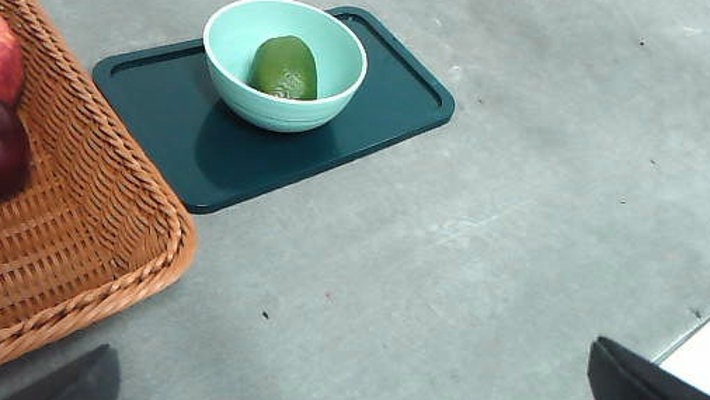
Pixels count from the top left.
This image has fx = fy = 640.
what is distance between the avocado at (284,68) and the woven basket at (68,246)
Answer: 19.4 cm
How wide is the avocado, so I know how far to open the claw?
Answer: 4.7 cm
For the dark tray and the woven basket, which is farther from the camera?
Answer: the dark tray
distance from camera to the avocado?
Answer: 47.0 cm
